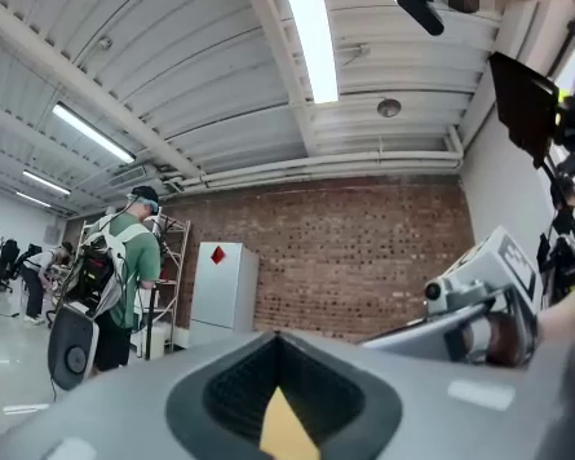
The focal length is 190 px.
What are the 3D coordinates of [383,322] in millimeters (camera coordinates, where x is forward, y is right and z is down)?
(1891, 1048, 992)

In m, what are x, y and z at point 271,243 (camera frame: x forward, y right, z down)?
(2.506, -0.199, 0.177)

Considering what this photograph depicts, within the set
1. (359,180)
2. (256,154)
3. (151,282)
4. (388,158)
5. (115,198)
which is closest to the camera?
(151,282)

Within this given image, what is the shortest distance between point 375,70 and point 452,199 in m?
1.761

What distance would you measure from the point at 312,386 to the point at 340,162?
2.429 meters

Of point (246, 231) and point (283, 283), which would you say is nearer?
point (283, 283)

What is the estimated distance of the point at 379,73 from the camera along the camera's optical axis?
1.443m

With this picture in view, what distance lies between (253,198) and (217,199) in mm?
655

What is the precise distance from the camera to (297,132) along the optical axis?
2318mm

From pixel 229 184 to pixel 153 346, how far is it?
7.922ft

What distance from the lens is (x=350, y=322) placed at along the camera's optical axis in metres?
1.981

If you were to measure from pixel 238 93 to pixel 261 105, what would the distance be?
280 millimetres

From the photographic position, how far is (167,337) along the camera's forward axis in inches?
92.74

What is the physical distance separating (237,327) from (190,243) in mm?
1695

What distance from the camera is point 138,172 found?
2.652 meters

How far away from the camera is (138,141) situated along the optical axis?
90.07 inches

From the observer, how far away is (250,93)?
1757 mm

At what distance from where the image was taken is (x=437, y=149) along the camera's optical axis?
2246mm

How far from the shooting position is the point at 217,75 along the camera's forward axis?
60.22 inches

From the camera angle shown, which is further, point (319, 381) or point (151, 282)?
point (151, 282)

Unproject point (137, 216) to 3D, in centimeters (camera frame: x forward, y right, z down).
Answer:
(106.0, -96.9, -9.5)

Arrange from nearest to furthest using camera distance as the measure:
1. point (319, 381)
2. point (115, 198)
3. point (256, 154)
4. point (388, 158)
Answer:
point (319, 381)
point (388, 158)
point (256, 154)
point (115, 198)

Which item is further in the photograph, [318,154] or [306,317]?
[318,154]
